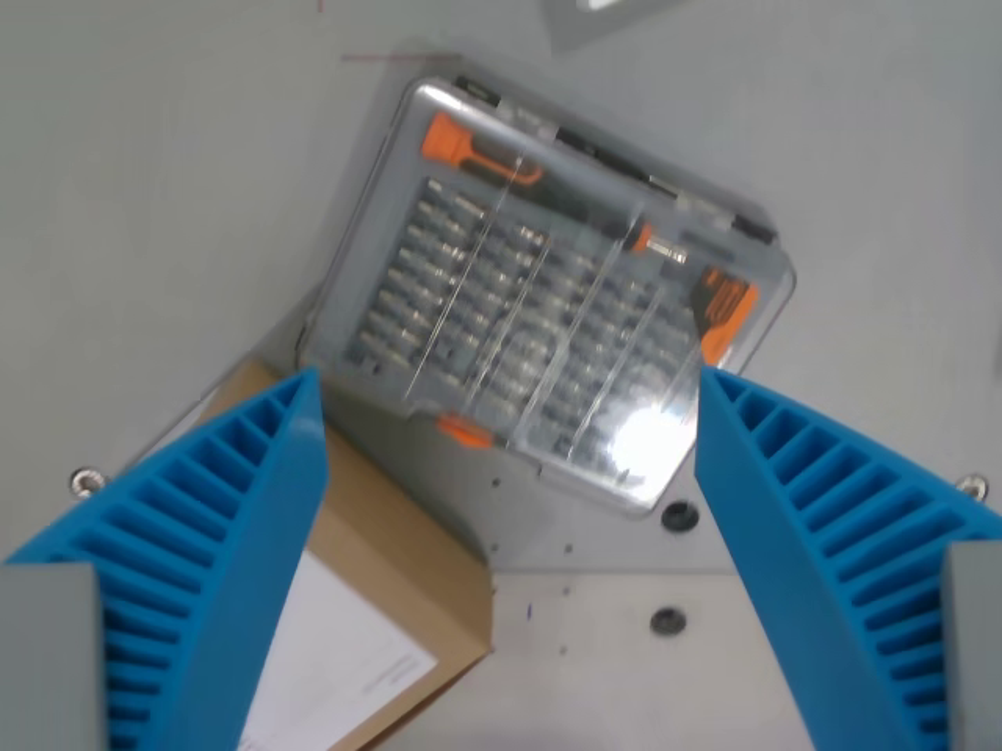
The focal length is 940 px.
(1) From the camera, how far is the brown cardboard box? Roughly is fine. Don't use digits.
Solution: Thirty-nine centimetres
